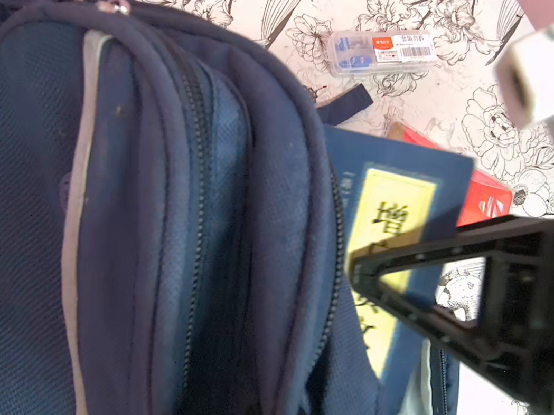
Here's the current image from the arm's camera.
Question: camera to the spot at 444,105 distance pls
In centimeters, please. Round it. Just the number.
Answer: 42

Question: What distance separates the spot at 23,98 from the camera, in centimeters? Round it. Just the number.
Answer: 13

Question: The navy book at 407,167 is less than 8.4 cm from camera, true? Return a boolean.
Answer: false

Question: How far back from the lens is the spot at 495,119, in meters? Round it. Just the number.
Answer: 0.44

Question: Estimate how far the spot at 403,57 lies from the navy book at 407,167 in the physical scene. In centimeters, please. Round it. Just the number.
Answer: 28

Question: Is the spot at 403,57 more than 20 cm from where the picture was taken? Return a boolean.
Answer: true

